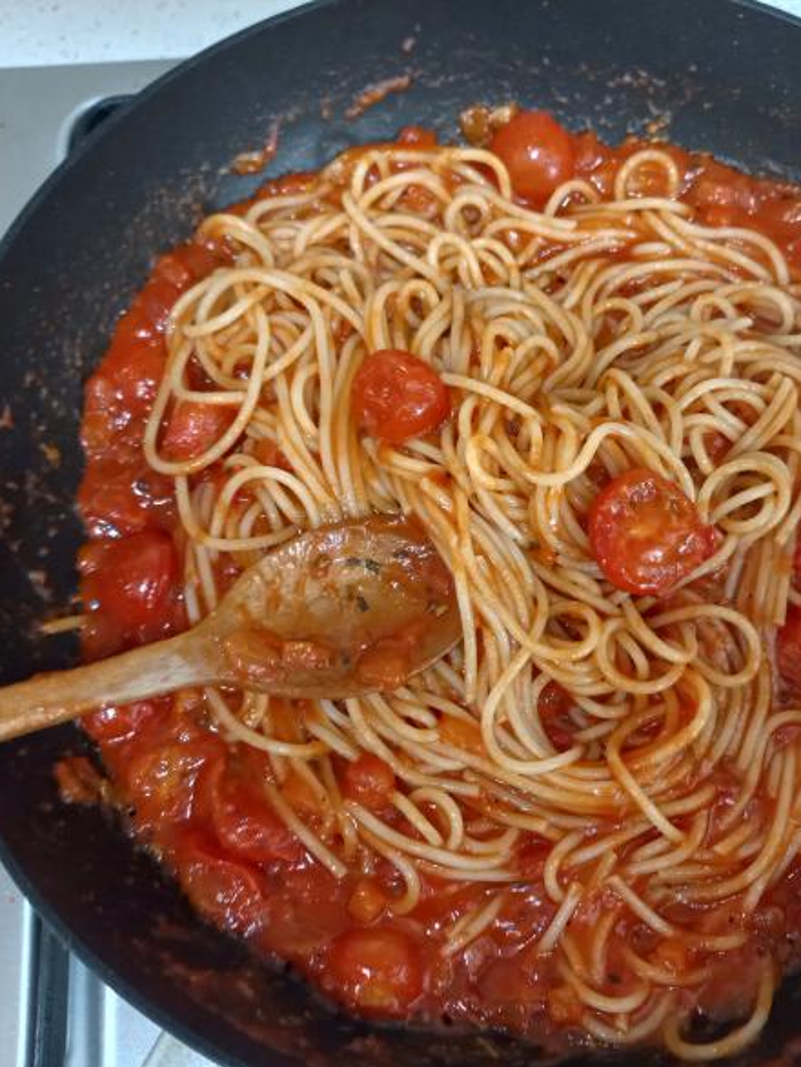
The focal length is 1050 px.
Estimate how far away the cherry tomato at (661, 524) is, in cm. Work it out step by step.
Edges: (602, 488), (686, 579)
Real size ≈ 3.2 cm
Size in pixels = √((686 - 602)² + (579 - 488)²) = 124 px
Distance = focal length × real size / size in pixels = 1050 × 3.2 / 124 = 27.1 cm
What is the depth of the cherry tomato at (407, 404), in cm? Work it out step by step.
Edges: (351, 398), (451, 398)
Real size ≈ 2.7 cm
Size in pixels = 451 - 351 = 100 px
Distance = focal length × real size / size in pixels = 1050 × 2.7 / 100 = 28.4 cm
